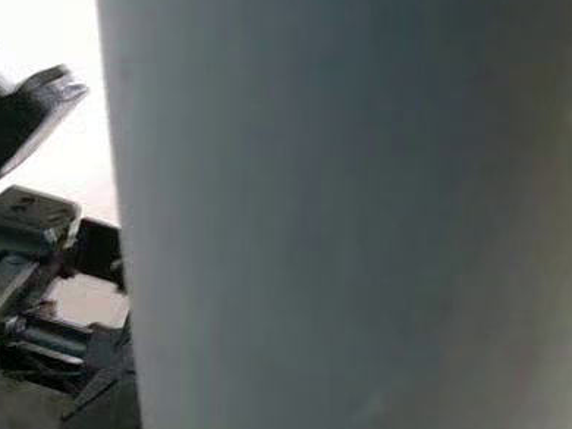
distance the spot at pixel (553, 115) and the spot at pixel (65, 422)
Report lengths in centimeters.

6.5

If I'm looking through this camera, how far away is the spot at pixel (553, 115) (centimeters)?

3.6

Please verify whether the lens is less than 8 cm from the spot at pixel (25, 83).

No.

When you look at this picture and think about how far things are from the camera, which would you say is nearer, the spot at pixel (437, 175) or the spot at pixel (65, 422)?

spot at pixel (437, 175)

Roughly how far is the spot at pixel (338, 353) from the spot at pixel (437, 175) in the actual scene (centimeters)?

1.5

Let me check the distance from the spot at pixel (52, 225) to the spot at pixel (25, 83). Report lengths in centimeters.

5.0

Is it the spot at pixel (52, 225) or the spot at pixel (320, 331) that's closer to the camera?

spot at pixel (320, 331)

